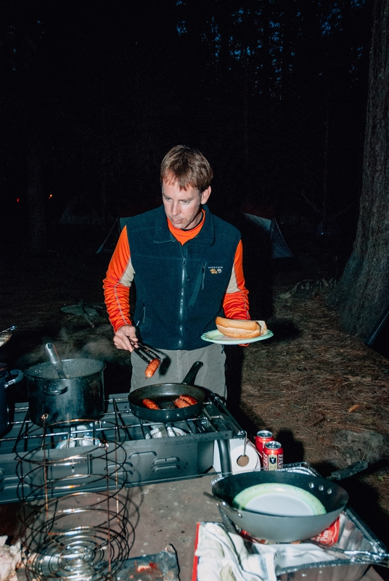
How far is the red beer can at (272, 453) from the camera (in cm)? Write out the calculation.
Endpoints: (272, 440), (272, 470)
Actual span: about 14.9 cm
Apparent span = 470 - 440 = 30 px
Focal length: about 420 px
Distance = focal length * actual span / apparent span = 420 * 14.9 / 30 = 208.6 cm
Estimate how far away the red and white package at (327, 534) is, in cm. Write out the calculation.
Endpoints: (312, 540), (339, 518)
Actual span: about 14.0 cm
Apparent span = sqrt((339 - 312)^2 + (540 - 518)^2) = 35 px
Distance = focal length * actual span / apparent span = 420 * 14.0 / 35 = 168.0 cm
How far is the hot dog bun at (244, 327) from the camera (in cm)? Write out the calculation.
Endpoints: (216, 326), (266, 331)
Actual span: about 33.4 cm
Apparent span = sqrt((266 - 216)^2 + (331 - 326)^2) = 50 px
Distance = focal length * actual span / apparent span = 420 * 33.4 / 50 = 280.6 cm
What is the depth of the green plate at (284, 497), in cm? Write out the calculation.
Endpoints: (233, 499), (325, 508)
Actual span: about 38.7 cm
Apparent span = sqrt((325 - 233)^2 + (508 - 499)^2) = 92 px
Distance = focal length * actual span / apparent span = 420 * 38.7 / 92 = 176.7 cm
